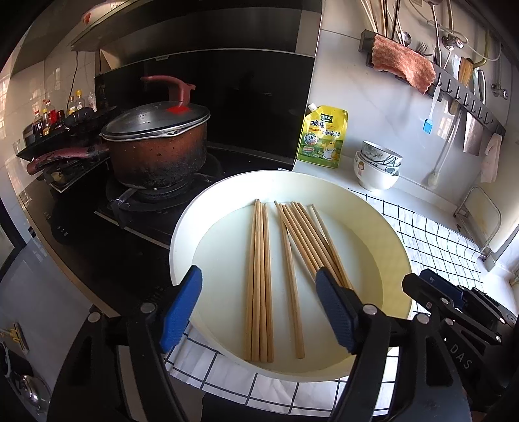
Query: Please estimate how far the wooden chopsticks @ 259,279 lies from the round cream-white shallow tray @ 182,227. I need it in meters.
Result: 0.105 m.
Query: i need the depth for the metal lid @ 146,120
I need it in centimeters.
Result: 22.6 cm.
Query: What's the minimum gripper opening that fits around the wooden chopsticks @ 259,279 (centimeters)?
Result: 2.8 cm.
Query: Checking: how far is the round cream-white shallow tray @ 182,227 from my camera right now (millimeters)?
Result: 203 mm.
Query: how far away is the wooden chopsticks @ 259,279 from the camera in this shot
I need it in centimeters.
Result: 22.2 cm.
